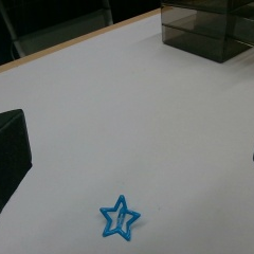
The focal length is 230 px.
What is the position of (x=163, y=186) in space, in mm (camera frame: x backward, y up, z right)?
(-196, -51, 31)

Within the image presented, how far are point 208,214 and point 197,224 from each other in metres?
0.013

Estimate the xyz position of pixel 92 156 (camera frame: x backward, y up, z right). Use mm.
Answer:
(-237, -30, -35)

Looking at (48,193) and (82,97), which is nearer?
(48,193)

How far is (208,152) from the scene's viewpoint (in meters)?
0.216

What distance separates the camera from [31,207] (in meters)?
0.200

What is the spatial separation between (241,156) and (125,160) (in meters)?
0.107

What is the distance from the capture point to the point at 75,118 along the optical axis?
0.965 feet

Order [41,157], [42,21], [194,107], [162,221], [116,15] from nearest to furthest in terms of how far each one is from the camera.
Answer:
1. [162,221]
2. [41,157]
3. [194,107]
4. [42,21]
5. [116,15]

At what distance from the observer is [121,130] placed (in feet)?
0.856

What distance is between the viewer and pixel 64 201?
0.199 meters

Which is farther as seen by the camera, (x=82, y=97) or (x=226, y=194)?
(x=82, y=97)

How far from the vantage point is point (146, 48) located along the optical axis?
43.5 centimetres

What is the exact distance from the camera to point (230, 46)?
0.333 m

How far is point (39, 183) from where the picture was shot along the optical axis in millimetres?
219

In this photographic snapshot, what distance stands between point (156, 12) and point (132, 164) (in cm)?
56.6

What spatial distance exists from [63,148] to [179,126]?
0.426 ft
